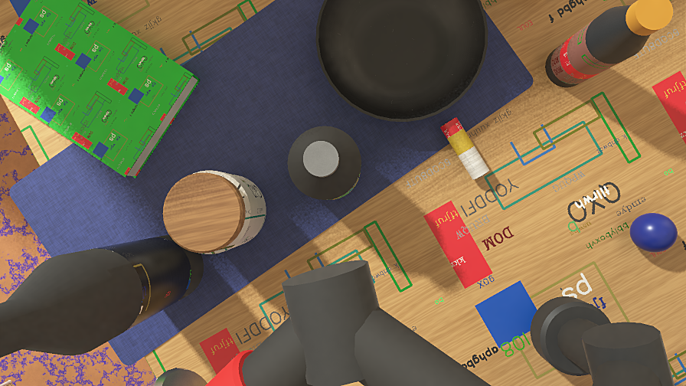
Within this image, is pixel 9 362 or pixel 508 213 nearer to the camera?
pixel 508 213

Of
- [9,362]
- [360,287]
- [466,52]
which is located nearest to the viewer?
[360,287]

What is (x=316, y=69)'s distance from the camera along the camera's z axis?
522 mm

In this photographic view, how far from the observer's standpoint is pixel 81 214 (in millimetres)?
527

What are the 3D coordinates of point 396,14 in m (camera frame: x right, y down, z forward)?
(0.061, -0.205, 0.516)

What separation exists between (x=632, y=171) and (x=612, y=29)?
191mm

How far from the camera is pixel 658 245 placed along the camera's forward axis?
0.47 metres

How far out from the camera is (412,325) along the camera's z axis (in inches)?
20.33

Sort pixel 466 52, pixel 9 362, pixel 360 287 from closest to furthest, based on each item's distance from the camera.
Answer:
pixel 360 287
pixel 466 52
pixel 9 362

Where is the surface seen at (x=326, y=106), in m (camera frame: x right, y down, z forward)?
(-0.019, -0.100, 0.521)

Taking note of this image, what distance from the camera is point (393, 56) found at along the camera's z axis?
0.52 metres

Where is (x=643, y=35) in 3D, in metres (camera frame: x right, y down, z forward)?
(0.252, -0.132, 0.377)

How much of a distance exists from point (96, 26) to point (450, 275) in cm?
48.8

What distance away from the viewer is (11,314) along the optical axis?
26.6cm

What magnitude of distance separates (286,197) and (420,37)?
24.0cm

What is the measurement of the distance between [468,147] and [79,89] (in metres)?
0.44

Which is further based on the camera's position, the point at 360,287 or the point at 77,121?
the point at 77,121

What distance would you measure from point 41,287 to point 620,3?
626mm

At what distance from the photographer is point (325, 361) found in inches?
10.85

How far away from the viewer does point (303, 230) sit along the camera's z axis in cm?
52.0

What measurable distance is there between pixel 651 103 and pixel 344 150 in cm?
37.2

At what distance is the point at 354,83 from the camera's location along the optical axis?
0.51 meters
